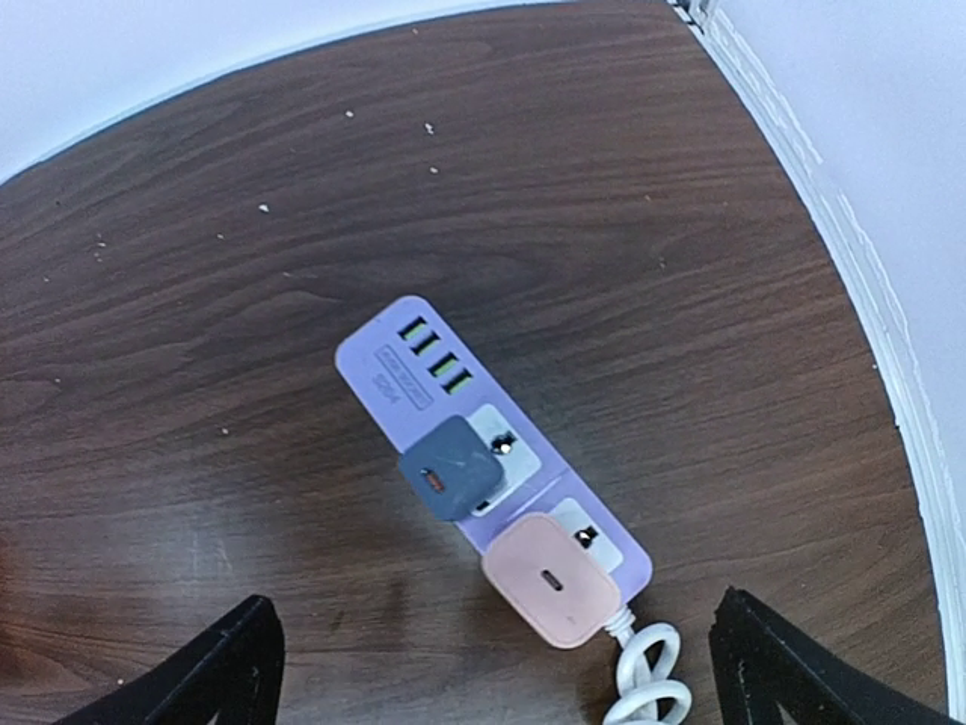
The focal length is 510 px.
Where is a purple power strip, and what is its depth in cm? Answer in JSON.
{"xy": [396, 366], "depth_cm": 21.1}
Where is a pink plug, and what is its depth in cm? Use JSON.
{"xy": [553, 582], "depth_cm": 14.4}
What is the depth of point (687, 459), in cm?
22.4
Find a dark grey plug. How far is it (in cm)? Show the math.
Position in the image: (455, 472)
Edge pixels: (426, 436), (479, 505)
Apparent size = sqrt((479 - 426)**2 + (505 - 436)**2) = 87 px
True size ~ 2.9 cm
Distance = focal length * true size / apparent size = 510 * 2.9 / 87 = 17.0 cm
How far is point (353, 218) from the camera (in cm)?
27.6
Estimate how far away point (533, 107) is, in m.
0.299
